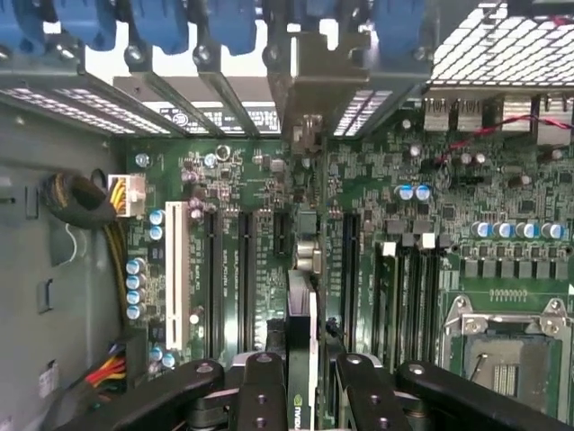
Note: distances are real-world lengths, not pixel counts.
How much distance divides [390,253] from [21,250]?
0.173 metres

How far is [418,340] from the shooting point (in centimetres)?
21.2

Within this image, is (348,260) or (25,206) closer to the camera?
(25,206)

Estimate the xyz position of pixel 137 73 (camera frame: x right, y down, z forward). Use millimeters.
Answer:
(-45, -43, 106)

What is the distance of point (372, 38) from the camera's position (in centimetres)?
9.9

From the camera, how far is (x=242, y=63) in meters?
0.103

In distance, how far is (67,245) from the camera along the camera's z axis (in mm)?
170

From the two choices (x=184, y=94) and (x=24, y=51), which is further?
(x=184, y=94)

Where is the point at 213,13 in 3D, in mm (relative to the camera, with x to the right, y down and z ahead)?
(-18, -51, 89)

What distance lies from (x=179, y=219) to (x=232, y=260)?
0.129ft

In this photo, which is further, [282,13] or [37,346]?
[37,346]

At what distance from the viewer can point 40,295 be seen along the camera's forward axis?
156 millimetres

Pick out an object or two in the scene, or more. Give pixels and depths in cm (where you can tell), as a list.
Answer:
- gpu (303, 310)
- green motherboard (241, 162): 21.3 cm
- square silver processor socket (502, 352): 20.9 cm

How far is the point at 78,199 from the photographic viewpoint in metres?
0.161

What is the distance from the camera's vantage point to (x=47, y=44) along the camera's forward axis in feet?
0.333

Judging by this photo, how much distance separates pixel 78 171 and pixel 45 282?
2.26 inches

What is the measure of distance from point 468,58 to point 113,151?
0.191m

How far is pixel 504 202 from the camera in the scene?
20.7 centimetres
